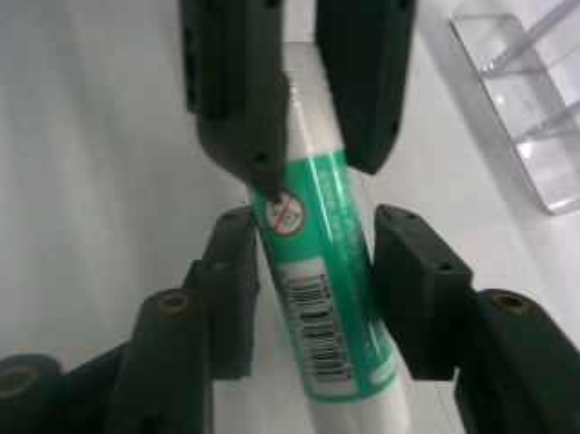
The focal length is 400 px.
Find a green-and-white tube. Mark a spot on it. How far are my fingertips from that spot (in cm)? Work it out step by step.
Where the fingertips would meet: pixel (312, 238), depth ≈ 11.2 cm
Green-and-white tube: pixel (310, 226), depth ≈ 7.6 cm
Forward = object depth − fingertip depth = 7.6 − 11.2 = -3.6 cm
Right of the fingertips ≈ -0.3 cm
Down from the fingertips ≈ -0.5 cm
Straight-line distance = √(forward² + right² + down²) = √((-3.6)² + (-0.3)² + (-0.5)²) = 3.6 cm
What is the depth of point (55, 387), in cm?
5.4
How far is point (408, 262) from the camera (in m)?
0.076
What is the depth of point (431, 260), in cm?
7.1
